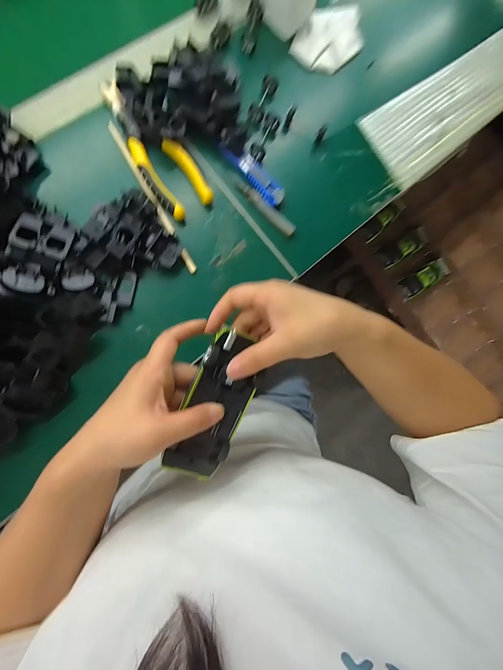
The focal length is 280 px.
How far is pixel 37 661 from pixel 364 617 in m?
0.210

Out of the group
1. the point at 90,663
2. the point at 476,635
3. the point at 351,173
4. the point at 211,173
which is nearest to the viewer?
the point at 476,635

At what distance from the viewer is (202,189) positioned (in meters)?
0.325

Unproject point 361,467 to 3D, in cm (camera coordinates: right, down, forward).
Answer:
(39.7, 47.7, 101.9)

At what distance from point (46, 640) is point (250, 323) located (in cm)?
27.3

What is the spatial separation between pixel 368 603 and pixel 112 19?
994 millimetres

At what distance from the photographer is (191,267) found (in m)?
0.324

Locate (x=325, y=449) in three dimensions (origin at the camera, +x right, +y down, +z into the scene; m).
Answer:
(0.292, 0.457, 1.120)

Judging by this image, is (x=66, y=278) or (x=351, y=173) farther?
(x=351, y=173)

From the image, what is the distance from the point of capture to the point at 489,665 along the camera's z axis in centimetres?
13.8

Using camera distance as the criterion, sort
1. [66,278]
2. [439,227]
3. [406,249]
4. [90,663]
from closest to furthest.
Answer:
[90,663] → [66,278] → [406,249] → [439,227]

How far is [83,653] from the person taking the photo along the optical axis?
0.582 ft

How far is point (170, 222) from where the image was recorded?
1.067 ft

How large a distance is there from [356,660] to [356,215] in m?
0.404

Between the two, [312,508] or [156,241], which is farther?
[156,241]

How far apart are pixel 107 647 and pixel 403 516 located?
0.720ft

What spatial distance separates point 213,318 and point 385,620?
23.6 centimetres

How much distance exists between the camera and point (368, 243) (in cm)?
60.5

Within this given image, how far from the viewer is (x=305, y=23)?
36.4 centimetres

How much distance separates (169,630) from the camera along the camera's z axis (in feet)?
0.564

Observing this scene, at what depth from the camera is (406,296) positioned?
0.599 metres

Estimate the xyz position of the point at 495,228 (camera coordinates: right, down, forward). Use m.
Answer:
(0.626, -0.272, 0.723)

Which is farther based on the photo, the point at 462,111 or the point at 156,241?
the point at 462,111
